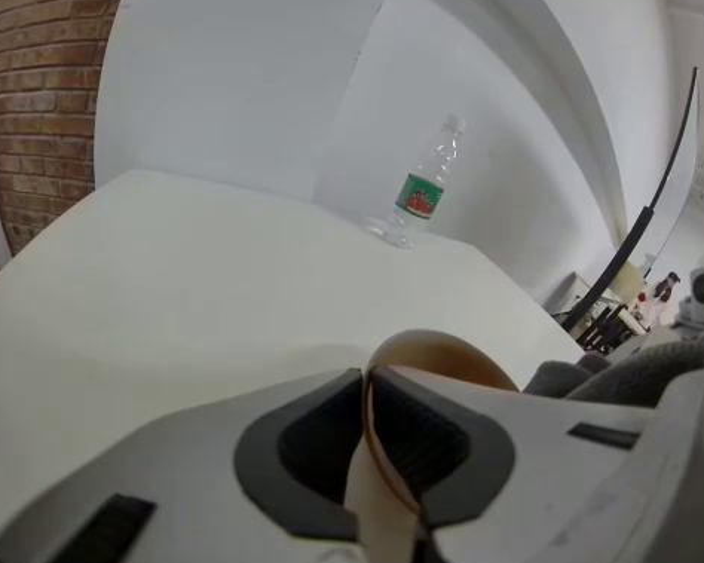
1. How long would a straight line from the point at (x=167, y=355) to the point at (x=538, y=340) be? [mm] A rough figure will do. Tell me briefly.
About 467 mm.
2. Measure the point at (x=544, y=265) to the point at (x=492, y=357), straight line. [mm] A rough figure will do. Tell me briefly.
~1613 mm
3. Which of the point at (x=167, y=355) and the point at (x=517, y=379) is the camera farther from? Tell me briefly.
The point at (x=517, y=379) is the farther one.
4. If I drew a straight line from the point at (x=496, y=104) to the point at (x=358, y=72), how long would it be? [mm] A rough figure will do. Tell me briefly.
Just about 466 mm.
